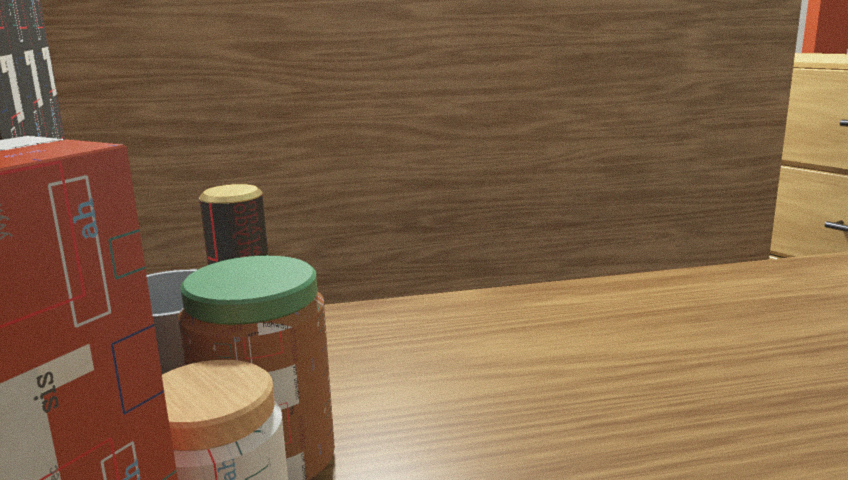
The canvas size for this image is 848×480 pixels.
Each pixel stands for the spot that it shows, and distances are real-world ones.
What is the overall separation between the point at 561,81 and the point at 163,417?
829 millimetres

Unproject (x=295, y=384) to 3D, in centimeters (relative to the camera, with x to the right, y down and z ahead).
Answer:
(-7.4, 8.3, 40.5)

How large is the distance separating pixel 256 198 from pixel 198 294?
0.716ft

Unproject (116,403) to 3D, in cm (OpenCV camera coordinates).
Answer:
(-11.4, 6.1, 26.1)

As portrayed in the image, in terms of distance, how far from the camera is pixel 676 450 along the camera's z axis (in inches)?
17.94

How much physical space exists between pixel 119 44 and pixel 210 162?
0.585 feet

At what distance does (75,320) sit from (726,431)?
0.41 metres

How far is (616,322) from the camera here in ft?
2.12

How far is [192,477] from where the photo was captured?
1.041ft

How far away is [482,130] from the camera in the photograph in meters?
0.99

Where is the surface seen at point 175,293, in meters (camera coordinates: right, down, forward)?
(-0.193, 0.041, 0.546)

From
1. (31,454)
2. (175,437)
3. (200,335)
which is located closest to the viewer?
(31,454)

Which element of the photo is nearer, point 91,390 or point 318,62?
point 91,390

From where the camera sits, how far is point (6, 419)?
224 mm

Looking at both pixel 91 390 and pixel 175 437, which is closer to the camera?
pixel 91 390

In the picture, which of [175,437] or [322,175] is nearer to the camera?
[175,437]

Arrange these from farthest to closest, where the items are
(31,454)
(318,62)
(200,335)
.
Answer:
(318,62) > (200,335) > (31,454)

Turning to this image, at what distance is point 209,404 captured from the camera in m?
0.33

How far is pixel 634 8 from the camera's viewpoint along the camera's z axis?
987mm

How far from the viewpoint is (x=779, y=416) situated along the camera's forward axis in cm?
49.1

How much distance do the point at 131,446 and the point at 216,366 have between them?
0.10 m

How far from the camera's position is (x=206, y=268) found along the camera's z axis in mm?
434
